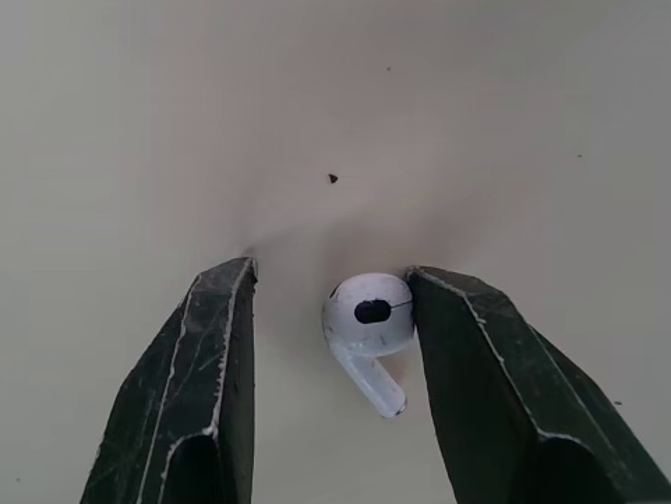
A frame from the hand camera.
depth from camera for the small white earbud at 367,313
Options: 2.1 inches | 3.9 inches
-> 3.9 inches
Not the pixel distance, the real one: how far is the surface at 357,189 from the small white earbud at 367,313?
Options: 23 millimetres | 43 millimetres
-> 23 millimetres
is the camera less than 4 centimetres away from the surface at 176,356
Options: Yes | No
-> No
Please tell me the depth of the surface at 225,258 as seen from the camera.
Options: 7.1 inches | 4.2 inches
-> 4.2 inches
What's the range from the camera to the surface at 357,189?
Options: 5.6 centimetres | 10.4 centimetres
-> 10.4 centimetres
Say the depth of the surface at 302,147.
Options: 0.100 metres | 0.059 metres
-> 0.100 metres
